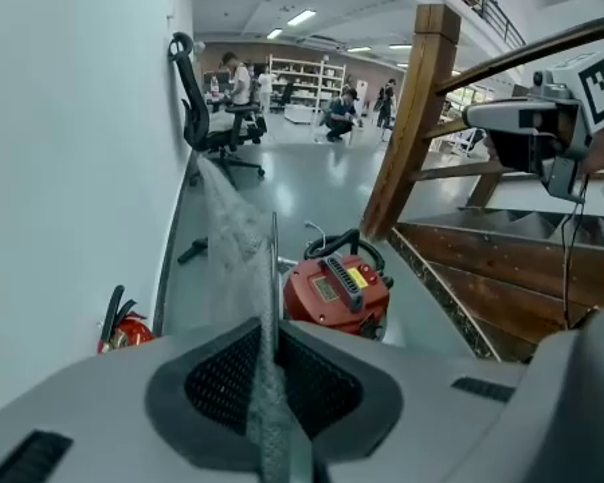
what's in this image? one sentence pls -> A wide-angle view from a gripper camera of an indoor workspace with a glossy floor, a red machine with a black handle, a black office chair by a white wall, wooden stairs with a railing on the right, and people near shelves in the back.
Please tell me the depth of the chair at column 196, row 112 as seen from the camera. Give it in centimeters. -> 113.3 cm
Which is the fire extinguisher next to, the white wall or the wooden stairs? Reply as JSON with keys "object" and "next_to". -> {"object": "fire extinguisher", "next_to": "white wall"}
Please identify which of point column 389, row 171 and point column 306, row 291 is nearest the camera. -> point column 306, row 291
